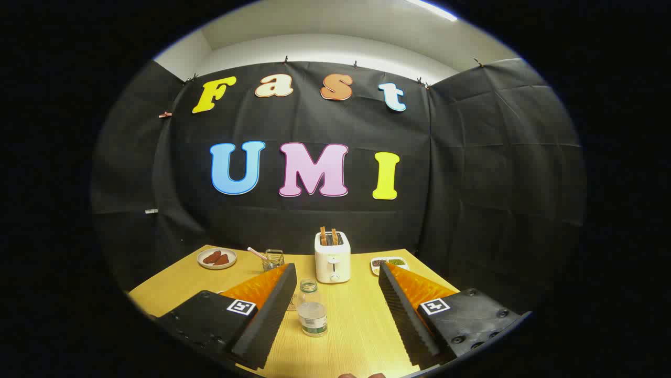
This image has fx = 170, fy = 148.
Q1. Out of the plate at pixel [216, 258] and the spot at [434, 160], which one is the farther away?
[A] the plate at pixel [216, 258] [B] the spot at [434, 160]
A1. [B]

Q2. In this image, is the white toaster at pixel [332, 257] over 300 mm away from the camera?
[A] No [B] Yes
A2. [B]

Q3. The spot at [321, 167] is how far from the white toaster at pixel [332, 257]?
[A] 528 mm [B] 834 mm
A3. [A]

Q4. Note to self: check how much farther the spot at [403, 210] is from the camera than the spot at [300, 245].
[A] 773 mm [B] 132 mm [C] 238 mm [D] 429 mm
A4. [B]

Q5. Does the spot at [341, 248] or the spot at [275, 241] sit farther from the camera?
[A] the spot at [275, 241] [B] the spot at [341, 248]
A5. [A]

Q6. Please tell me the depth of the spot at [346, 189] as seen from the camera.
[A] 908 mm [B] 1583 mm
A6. [A]

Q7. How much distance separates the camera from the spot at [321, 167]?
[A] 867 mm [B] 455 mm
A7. [A]

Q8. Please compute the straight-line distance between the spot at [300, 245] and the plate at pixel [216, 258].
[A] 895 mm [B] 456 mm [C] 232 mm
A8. [B]

